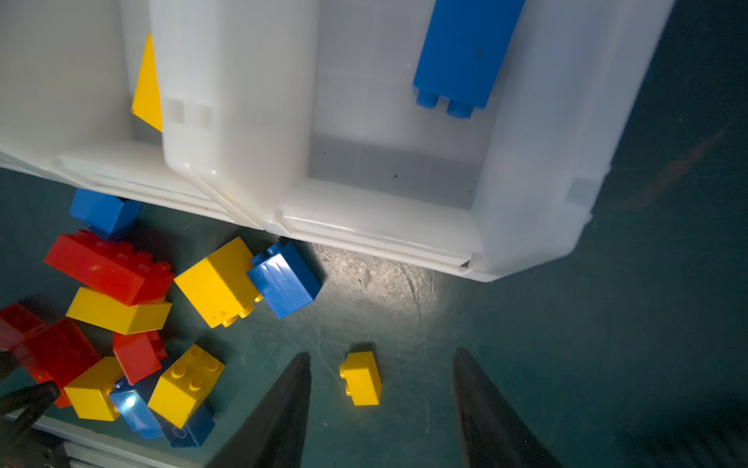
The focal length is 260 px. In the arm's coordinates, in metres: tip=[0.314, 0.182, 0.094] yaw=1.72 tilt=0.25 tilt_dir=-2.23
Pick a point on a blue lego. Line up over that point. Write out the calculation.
Blue lego: at (471, 28)
Spot straight below the gripper: (393, 261)
Gap right in the picture ≈ 0.031 m
Gap up in the picture ≈ 0.113 m
Picture right, in the arm's axes = (cos(yaw), sin(yaw)) = (cos(1.72), sin(1.72)) = (-0.149, 0.989)
Picture up, in the arm's axes = (-sin(yaw), cos(yaw)) = (-0.989, -0.149)
Move = gap right × picture right + gap up × picture up = 0.031 × (-0.149, 0.989) + 0.113 × (-0.989, -0.149) = (-0.116, 0.014) m
New position = tip + move = (0.314, 0.182) + (-0.116, 0.014) = (0.198, 0.196) m
Length of the move = √((-0.116)² + 0.014²) = 0.117 m
Already lined up (within 0.02 m)? 0.117 ≥ 0.02, so no
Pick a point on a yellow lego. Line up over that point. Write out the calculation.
Yellow lego: at (185, 384)
Spot straight below the gripper: (393, 261)
Gap right in the picture ≈ -0.155 m
Gap up in the picture ≈ -0.095 m
Picture right, in the arm's axes = (cos(yaw), sin(yaw)) = (cos(1.72), sin(1.72)) = (-0.149, 0.989)
Picture up, in the arm's axes = (-sin(yaw), cos(yaw)) = (-0.989, -0.149)
Move = gap right × picture right + gap up × picture up = -0.155 × (-0.149, 0.989) + (-0.095) × (-0.989, -0.149) = (0.117, -0.139) m
New position = tip + move = (0.314, 0.182) + (0.117, -0.139) = (0.431, 0.043) m
Length of the move = √(0.117² + (-0.139)²) = 0.182 m
Already lined up (within 0.02 m)? 0.182 ≥ 0.02, so no
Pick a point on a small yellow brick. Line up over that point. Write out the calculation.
Small yellow brick: at (89, 390)
Spot straight below the gripper: (393, 261)
Gap right in the picture ≈ -0.241 m
Gap up in the picture ≈ -0.111 m
Picture right, in the arm's axes = (cos(yaw), sin(yaw)) = (cos(1.72), sin(1.72)) = (-0.149, 0.989)
Picture up, in the arm's axes = (-sin(yaw), cos(yaw)) = (-0.989, -0.149)
Move = gap right × picture right + gap up × picture up = -0.241 × (-0.149, 0.989) + (-0.111) × (-0.989, -0.149) = (0.146, -0.222) m
New position = tip + move = (0.314, 0.182) + (0.146, -0.222) = (0.460, -0.040) m
Length of the move = √(0.146² + (-0.222)²) = 0.266 m
Already lined up (within 0.02 m)? 0.266 ≥ 0.02, so no
